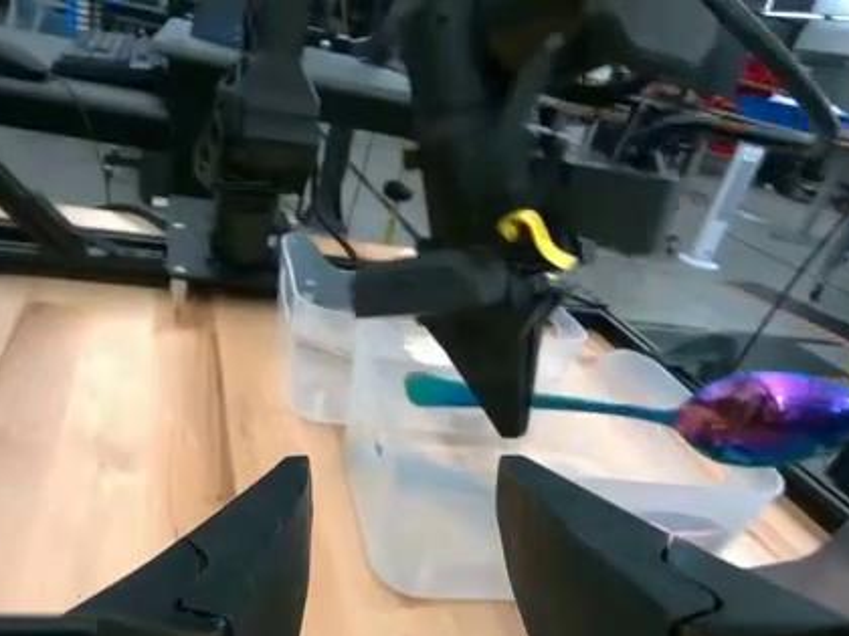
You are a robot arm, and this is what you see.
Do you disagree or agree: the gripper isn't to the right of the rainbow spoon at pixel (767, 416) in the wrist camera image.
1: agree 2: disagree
1
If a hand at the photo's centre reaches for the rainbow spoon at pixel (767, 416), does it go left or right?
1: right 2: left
1
